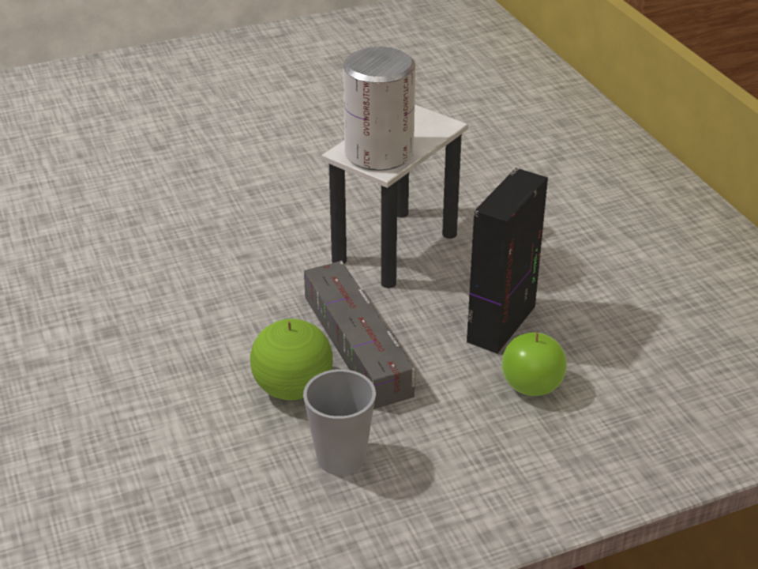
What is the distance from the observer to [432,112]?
137.6 cm

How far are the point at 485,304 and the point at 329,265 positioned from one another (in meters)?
0.188

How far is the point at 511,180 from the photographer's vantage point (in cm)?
122.2

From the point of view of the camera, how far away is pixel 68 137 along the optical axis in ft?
5.307

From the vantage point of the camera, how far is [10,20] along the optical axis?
173.3 cm

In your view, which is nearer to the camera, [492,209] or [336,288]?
[492,209]

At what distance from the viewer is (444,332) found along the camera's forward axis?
1.297 meters

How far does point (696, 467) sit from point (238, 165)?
2.343 feet

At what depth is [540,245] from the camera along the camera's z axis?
127.7 cm

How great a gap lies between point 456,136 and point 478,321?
221 mm

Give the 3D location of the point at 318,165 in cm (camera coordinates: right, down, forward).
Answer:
(-7.7, -15.2, 156.1)

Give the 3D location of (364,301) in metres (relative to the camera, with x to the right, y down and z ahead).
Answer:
(-0.015, 0.018, 1.276)

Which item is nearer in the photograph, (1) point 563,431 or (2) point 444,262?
(1) point 563,431

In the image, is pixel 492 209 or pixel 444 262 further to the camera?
pixel 444 262

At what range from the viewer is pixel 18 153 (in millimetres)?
1584

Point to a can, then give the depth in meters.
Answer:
(379, 107), 1.229 meters

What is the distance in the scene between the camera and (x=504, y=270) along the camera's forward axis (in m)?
1.204

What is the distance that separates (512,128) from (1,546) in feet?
2.890
